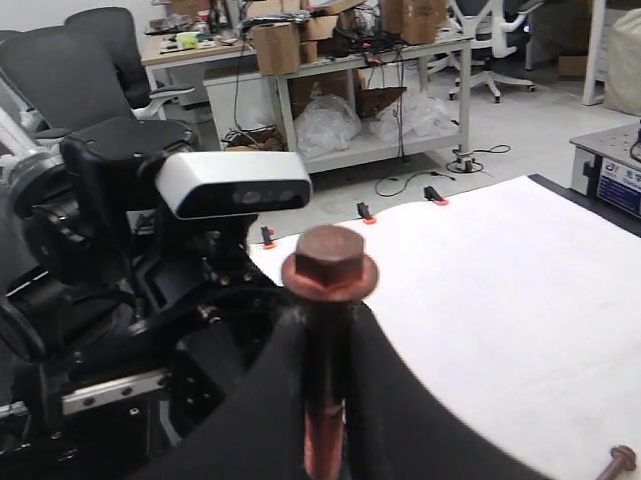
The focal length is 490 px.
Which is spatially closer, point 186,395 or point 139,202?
point 186,395

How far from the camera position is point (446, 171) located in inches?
101.67

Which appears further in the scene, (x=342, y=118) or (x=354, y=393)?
(x=342, y=118)

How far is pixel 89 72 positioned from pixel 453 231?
77.85 inches

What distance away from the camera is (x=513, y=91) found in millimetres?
3677

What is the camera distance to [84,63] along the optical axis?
84.00 inches

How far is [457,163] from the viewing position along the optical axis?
2.65 metres

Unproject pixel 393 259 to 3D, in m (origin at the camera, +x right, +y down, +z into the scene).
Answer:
(0.092, 0.056, 0.671)

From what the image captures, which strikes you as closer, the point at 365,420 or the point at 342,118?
the point at 365,420

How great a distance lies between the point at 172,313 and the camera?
0.20 metres

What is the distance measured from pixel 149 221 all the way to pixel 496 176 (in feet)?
8.00

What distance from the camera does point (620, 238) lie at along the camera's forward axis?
0.66 meters

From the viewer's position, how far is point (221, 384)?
182mm

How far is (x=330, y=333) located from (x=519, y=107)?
3593 millimetres

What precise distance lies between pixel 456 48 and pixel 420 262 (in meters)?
1.95

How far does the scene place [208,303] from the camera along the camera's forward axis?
0.21 m

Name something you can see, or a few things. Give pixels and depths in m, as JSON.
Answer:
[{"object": "copper bolt", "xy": [330, 268], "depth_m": 0.094}]

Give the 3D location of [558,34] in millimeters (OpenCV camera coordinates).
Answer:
(1772, -1402, 3772)
